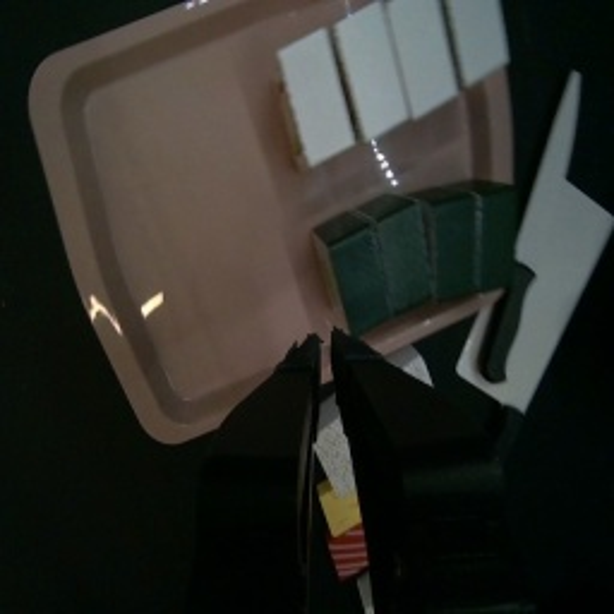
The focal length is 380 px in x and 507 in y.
| the surface at column 500, row 425 depth estimate | 299 millimeters. |
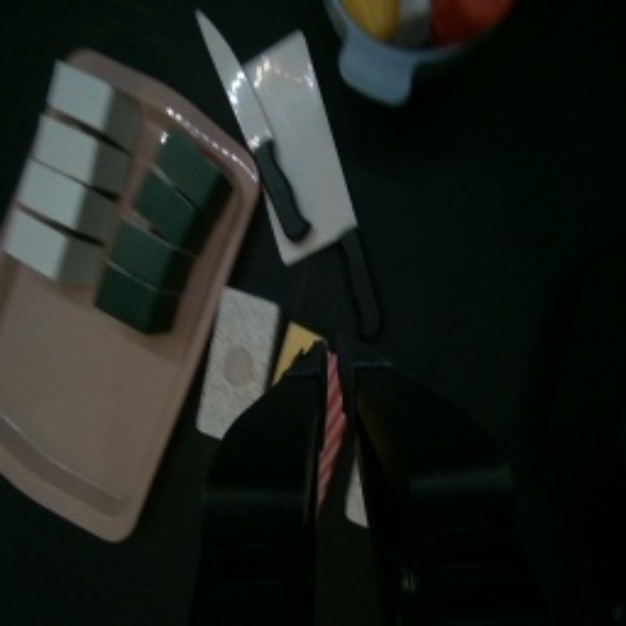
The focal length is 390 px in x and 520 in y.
| the surface at column 194, row 541 depth estimate | 271 millimeters. |
